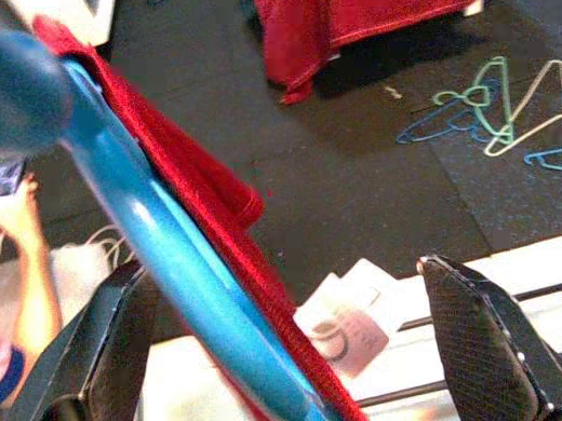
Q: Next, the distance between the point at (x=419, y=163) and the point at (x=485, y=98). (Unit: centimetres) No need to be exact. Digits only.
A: 27
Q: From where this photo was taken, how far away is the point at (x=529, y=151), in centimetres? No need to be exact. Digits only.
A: 106
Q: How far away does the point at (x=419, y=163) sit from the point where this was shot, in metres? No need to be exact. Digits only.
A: 1.12
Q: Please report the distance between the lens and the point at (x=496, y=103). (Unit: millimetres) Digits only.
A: 1163
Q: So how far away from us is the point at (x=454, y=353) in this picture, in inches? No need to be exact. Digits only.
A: 4
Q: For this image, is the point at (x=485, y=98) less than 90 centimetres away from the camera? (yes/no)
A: no
